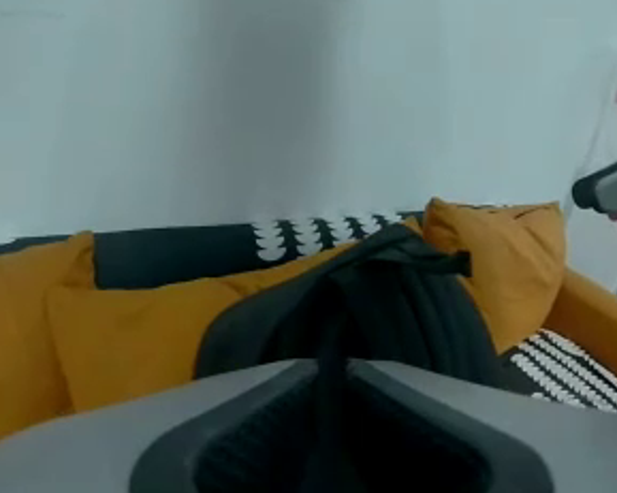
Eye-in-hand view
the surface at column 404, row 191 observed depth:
70.1 cm
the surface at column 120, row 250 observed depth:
45.4 cm
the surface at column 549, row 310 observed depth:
81.7 cm
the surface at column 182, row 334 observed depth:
32.6 cm
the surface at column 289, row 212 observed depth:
59.0 cm
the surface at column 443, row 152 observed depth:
70.1 cm
